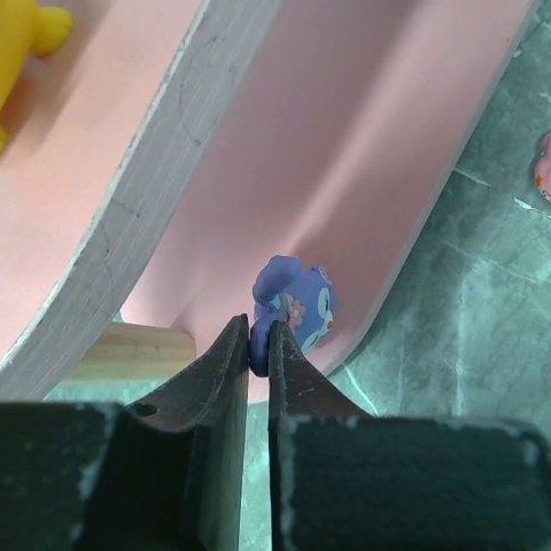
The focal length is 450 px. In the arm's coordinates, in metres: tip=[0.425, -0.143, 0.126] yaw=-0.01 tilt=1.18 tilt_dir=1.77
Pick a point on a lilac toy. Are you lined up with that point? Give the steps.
Lilac toy: at (300, 304)
Going straight down, the gripper lands at: (262, 331)
Offset right in the picture: about 0.006 m
Offset up in the picture: about 0.011 m
Picture right, in the arm's axes = (cos(yaw), sin(yaw)) = (cos(-0.01), sin(-0.01)) = (1.000, -0.010)
Picture up, in the arm's axes = (-sin(yaw), cos(yaw)) = (0.010, 1.000)
Move = offset right * picture right + offset up * picture up = 0.006 * (1.000, -0.010) + 0.011 * (0.010, 1.000) = (0.006, 0.011) m
New position = tip + move = (0.425, -0.143) + (0.006, 0.011) = (0.431, -0.132) m
Distance to move = sqrt(0.006^2 + 0.011^2) = 0.013 m
Lined up (within 0.02 m)? 0.013 < 0.02, so yes
